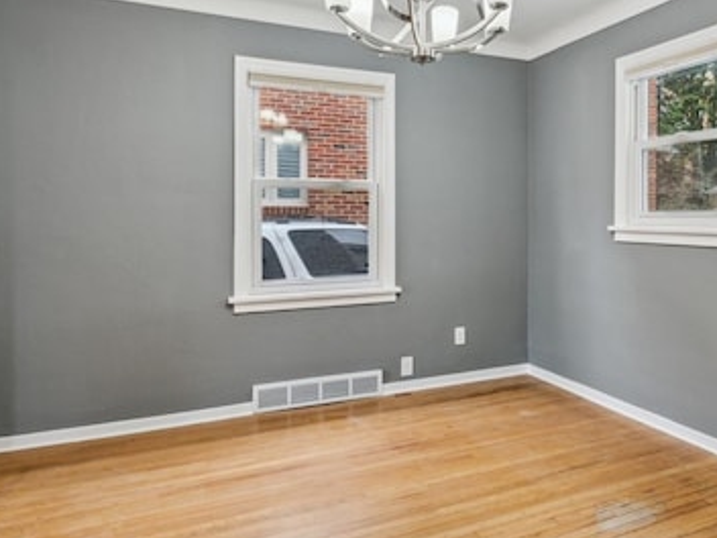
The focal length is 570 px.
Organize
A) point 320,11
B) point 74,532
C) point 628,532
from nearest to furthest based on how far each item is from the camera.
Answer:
point 628,532 < point 74,532 < point 320,11

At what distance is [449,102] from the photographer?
3996 millimetres

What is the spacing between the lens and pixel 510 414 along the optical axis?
11.6 ft

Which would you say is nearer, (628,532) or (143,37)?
(628,532)

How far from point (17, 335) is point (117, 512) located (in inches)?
50.1

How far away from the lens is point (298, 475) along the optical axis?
2.91 m

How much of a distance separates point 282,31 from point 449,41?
1.85 meters

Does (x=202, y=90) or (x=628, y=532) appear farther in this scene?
(x=202, y=90)

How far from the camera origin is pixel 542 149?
160 inches

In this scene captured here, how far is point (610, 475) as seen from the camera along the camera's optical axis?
2631 millimetres

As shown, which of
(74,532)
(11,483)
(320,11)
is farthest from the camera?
(320,11)

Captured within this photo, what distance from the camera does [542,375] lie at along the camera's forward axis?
4201mm

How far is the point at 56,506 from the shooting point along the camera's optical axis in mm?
2803

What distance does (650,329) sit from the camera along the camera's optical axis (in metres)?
3.14

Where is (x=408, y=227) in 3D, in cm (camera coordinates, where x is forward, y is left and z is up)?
(402, -38, 30)

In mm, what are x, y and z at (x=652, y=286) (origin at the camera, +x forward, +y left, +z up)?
(3110, -1741, -107)

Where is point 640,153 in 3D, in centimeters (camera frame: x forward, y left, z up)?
(321, -175, 71)

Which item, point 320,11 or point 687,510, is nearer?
point 687,510

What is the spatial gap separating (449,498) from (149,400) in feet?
6.34

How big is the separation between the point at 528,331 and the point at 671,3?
2540mm

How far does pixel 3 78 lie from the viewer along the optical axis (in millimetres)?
3299

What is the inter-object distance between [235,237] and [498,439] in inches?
78.0

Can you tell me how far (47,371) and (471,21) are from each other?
327 centimetres
